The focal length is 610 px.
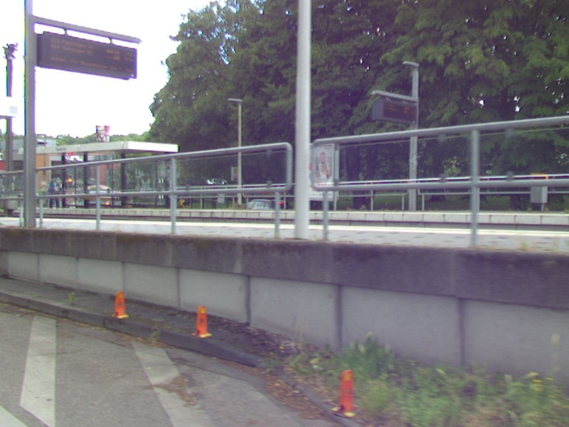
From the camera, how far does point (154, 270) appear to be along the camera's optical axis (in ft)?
24.2

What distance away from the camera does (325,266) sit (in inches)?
209

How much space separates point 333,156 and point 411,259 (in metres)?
15.2

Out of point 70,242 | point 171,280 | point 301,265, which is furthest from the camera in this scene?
point 70,242

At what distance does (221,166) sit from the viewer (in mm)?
49979

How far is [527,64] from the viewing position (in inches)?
896

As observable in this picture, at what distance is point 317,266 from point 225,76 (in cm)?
3763

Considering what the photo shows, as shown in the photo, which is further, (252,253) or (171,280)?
(171,280)

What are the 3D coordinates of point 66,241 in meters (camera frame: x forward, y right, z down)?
(8.68, -2.96, 0.36)

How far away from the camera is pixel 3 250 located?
10.2 m

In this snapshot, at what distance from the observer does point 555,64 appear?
21638 millimetres

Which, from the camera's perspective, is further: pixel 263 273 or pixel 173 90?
pixel 173 90

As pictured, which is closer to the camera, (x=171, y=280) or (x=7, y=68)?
(x=171, y=280)

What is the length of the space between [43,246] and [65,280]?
616 mm

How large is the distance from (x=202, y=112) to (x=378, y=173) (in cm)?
1234

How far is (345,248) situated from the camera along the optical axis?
5137 millimetres

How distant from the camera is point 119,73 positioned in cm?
1090

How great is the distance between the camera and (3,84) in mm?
24483

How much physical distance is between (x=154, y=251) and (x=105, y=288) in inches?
54.4

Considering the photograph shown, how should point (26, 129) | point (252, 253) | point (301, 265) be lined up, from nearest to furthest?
point (301, 265)
point (252, 253)
point (26, 129)

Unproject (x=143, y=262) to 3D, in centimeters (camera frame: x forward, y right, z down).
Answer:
(731, -162, 55)

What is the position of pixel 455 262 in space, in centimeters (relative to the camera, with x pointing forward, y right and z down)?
(441, 126, 34)

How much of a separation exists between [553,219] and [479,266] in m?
9.33
